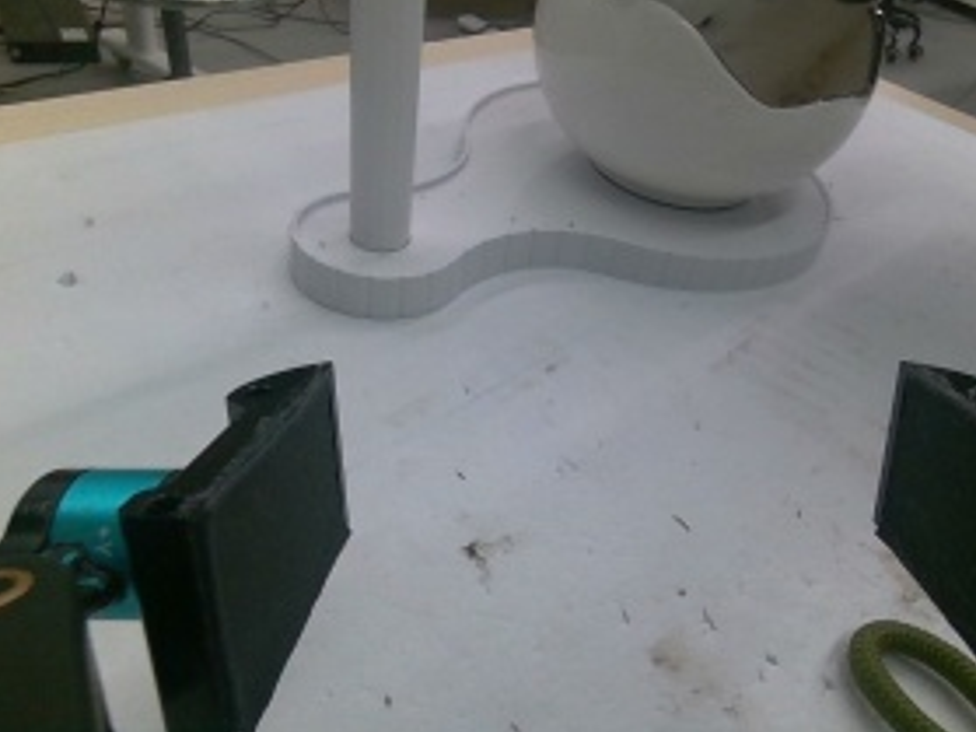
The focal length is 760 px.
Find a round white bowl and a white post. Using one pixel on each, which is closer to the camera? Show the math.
Round white bowl: pixel (652, 103), depth ≈ 26.3 cm
White post: pixel (390, 82), depth ≈ 21.6 cm
Compare the depths: 21.6 < 26.3
Closer: white post
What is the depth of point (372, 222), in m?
0.24
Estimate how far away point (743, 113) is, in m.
0.26
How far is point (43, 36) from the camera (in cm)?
169.8
